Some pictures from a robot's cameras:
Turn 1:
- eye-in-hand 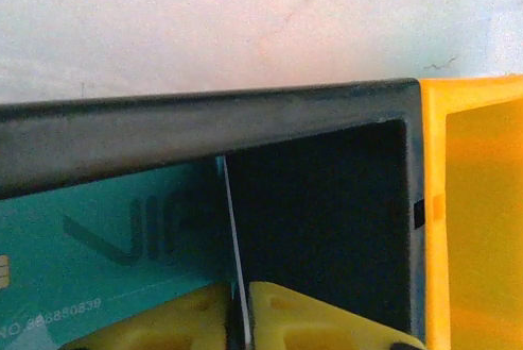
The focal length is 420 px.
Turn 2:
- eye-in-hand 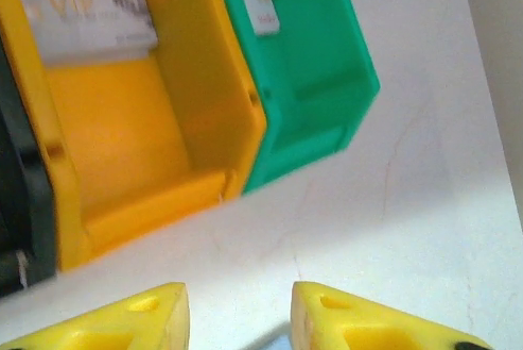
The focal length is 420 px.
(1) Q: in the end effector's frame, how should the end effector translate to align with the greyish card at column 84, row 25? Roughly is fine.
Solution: Adjust 94 millimetres to the left and 29 millimetres up.
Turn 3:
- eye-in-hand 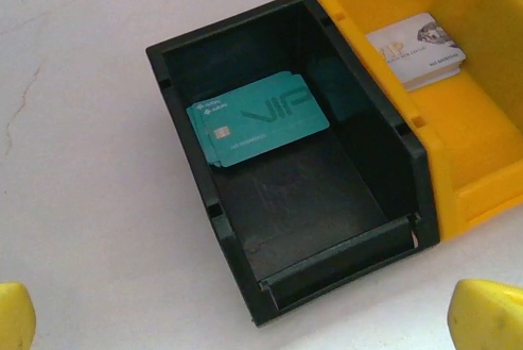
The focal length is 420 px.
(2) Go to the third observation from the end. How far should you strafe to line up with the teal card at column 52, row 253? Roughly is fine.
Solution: Probably 49 millimetres to the left.
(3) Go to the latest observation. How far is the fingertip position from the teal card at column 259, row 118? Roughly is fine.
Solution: Approximately 229 millimetres.
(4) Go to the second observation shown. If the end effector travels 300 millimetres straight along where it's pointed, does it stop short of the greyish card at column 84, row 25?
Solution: no
